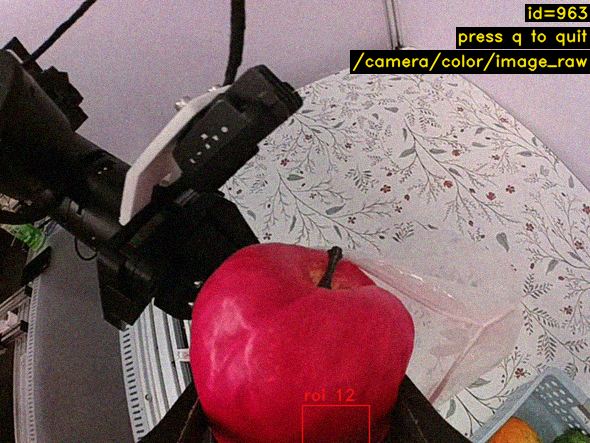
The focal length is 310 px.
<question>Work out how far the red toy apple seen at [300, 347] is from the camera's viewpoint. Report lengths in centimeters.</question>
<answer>Around 6.7 centimeters.</answer>
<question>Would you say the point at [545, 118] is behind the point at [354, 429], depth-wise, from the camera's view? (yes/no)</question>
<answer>Yes.</answer>
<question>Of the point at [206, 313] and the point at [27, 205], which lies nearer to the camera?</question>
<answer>The point at [206, 313].</answer>
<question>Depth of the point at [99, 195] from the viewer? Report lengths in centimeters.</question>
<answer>Around 14.5 centimeters.</answer>
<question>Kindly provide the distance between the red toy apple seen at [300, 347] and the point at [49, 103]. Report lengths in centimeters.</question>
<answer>Around 15.3 centimeters.</answer>
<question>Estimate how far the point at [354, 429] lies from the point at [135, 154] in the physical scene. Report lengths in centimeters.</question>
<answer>Around 86.3 centimeters.</answer>
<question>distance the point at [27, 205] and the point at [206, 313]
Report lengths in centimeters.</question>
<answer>Around 12.9 centimeters.</answer>
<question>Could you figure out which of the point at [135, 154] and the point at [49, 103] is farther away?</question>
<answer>The point at [135, 154].</answer>
